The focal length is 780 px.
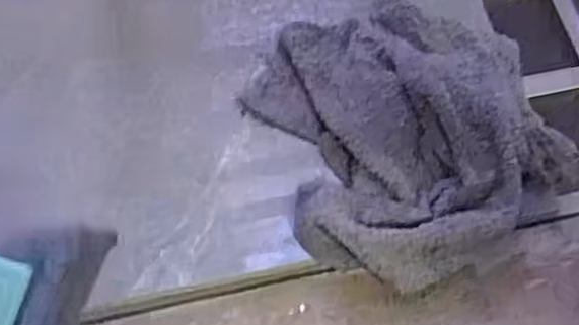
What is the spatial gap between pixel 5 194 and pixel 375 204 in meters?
0.25

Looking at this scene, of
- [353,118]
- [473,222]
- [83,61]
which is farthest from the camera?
[83,61]

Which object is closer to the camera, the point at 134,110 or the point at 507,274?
the point at 507,274

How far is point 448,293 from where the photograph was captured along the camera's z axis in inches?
19.62

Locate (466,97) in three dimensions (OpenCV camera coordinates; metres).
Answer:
(0.120, -0.044, 0.519)

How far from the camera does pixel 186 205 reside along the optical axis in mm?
543

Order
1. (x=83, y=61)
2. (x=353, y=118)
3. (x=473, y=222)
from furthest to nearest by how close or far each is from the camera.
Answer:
(x=83, y=61), (x=353, y=118), (x=473, y=222)

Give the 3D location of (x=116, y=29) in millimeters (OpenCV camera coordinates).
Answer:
(-133, -104, 634)

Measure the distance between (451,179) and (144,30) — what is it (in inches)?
10.82

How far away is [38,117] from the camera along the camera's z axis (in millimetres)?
594

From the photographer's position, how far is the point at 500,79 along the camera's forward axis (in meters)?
0.54

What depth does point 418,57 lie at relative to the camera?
1.777ft

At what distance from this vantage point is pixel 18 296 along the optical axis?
1.149 ft

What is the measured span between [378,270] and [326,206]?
0.05 m

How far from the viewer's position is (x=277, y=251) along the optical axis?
51.7 centimetres

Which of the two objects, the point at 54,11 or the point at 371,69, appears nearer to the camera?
the point at 371,69

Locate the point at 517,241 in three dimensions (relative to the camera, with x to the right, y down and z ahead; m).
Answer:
(0.154, 0.054, 0.518)

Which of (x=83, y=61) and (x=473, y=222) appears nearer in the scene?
(x=473, y=222)

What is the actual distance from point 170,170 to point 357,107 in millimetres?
136

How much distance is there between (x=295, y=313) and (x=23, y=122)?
0.808 feet

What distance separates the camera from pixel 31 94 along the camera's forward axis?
0.61 meters

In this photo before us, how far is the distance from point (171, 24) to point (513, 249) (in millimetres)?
314

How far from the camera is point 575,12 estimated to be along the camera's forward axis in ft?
2.04
